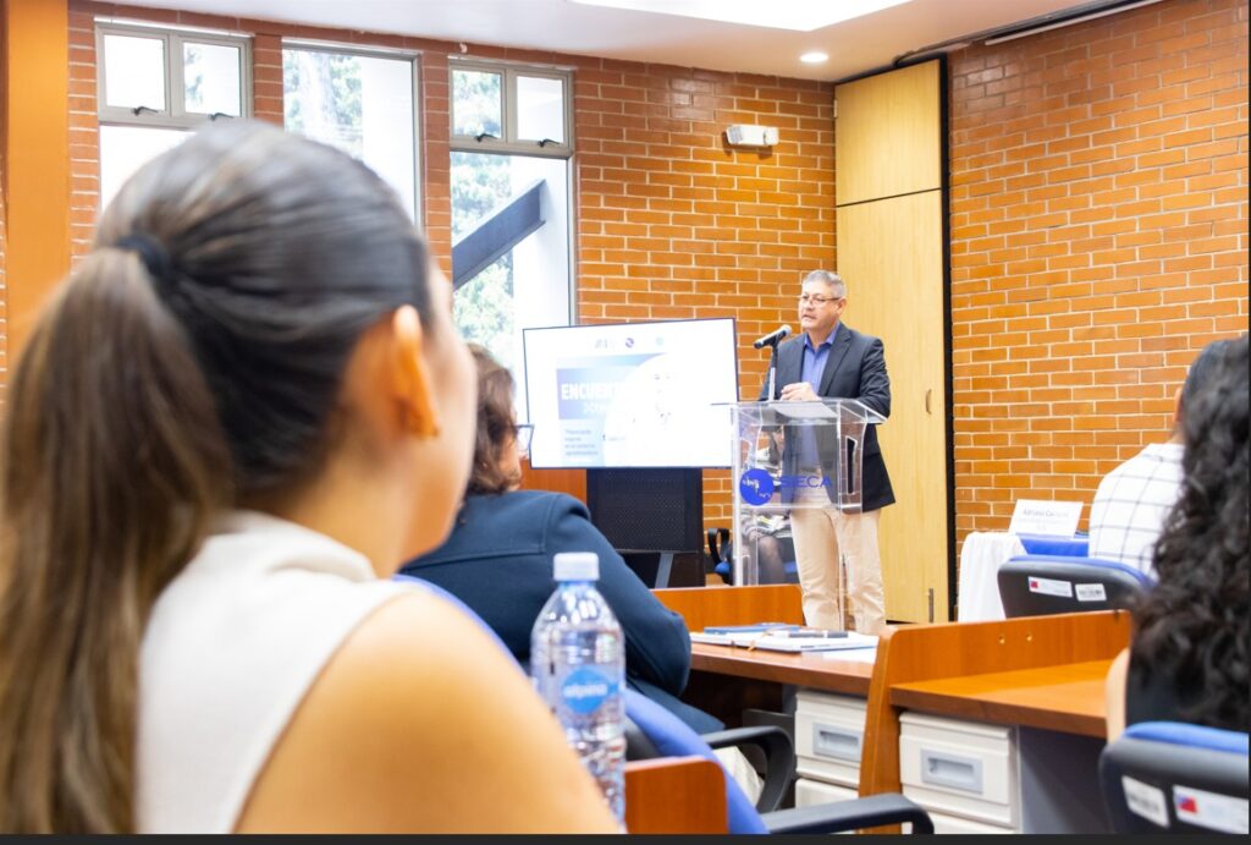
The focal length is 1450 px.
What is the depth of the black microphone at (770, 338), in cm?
578.9
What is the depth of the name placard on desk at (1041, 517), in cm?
635.9
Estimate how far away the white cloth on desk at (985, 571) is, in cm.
562.1
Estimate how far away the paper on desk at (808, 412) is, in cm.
496.9
